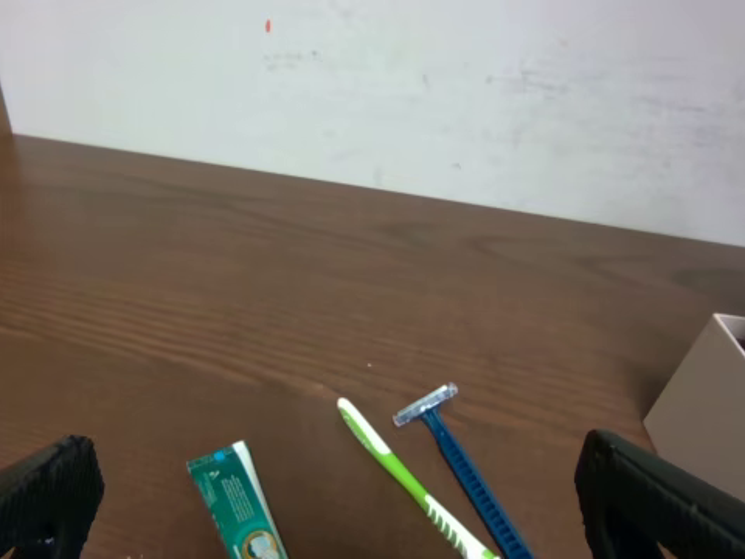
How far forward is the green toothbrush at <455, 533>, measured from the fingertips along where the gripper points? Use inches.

3.8 inches in the pointing direction.

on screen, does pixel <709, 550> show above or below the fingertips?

Pixel <709, 550> appears below the fingertips in the 2D image.

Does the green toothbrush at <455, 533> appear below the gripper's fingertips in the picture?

Yes.

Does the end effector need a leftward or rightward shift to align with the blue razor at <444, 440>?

Easy: right.

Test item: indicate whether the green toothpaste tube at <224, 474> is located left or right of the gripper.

Left, as far as I can tell.

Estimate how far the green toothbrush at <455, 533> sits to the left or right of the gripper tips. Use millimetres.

My estimate is 64 millimetres right.

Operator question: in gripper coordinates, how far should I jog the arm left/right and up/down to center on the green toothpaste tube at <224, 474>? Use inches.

Move 2.1 inches left and 5.3 inches down.

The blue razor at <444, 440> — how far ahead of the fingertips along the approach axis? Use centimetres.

15.7 centimetres ahead.

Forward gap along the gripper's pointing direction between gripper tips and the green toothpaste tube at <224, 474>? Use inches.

I'd say 4.8 inches.

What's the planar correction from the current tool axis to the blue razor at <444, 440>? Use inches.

The gripper should go 2.8 inches right and 5.7 inches down.

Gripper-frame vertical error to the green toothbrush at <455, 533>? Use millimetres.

You'd move 147 millimetres down.

